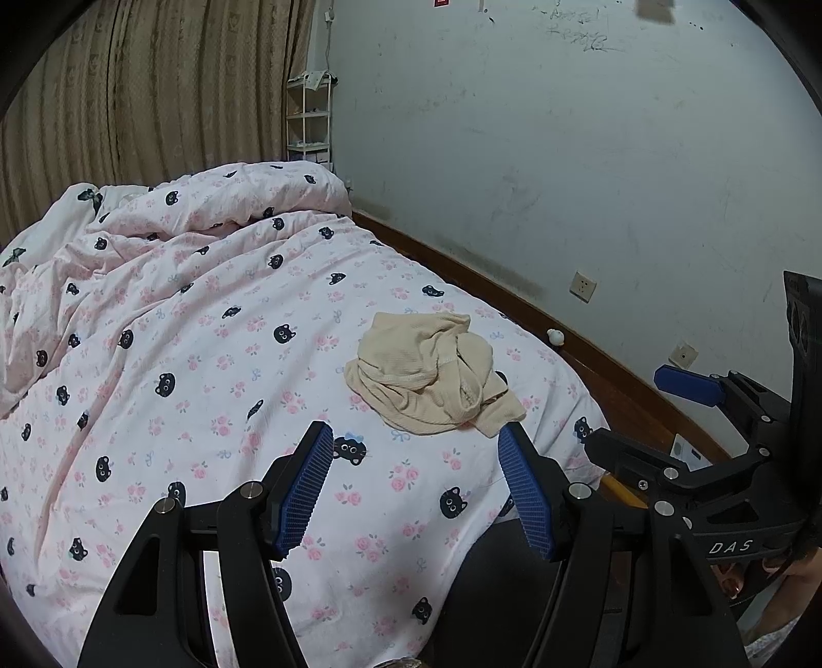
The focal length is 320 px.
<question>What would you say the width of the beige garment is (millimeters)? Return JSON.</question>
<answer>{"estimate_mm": 166}</answer>
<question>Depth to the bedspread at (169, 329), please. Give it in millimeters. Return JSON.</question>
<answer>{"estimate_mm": 368}</answer>
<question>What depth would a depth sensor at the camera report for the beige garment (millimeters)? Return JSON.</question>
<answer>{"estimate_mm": 317}</answer>
